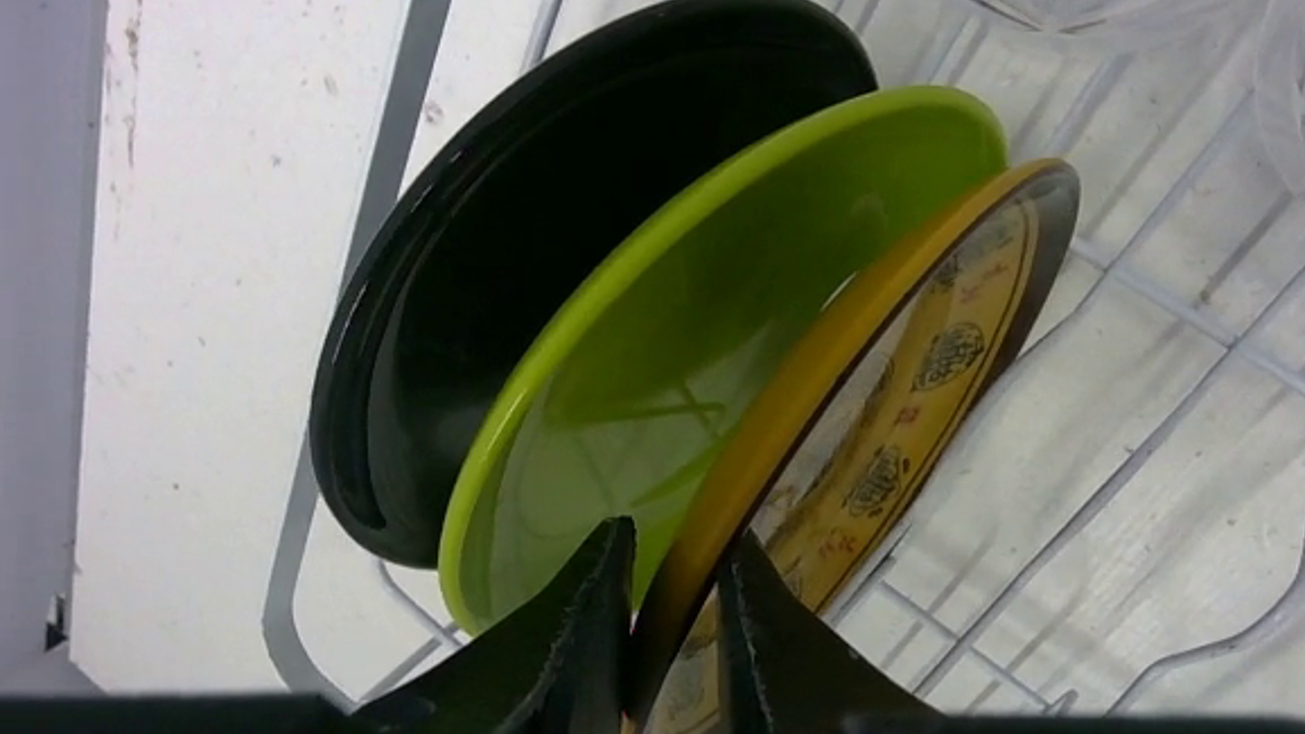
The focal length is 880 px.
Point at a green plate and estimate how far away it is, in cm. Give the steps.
Position in the image: (610, 421)
Endpoints: (459, 620), (908, 89)
Size in pixels = √((908 - 459)² + (620 - 89)²) = 695 px
Real size ≈ 12.2 cm
Depth = focal length · real size / size in pixels = 880 · 12.2 / 695 = 15.4 cm
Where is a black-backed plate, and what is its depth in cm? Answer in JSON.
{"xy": [671, 89], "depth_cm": 14.9}
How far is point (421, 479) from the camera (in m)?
0.17
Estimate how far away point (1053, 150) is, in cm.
21.6
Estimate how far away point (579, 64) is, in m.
0.14
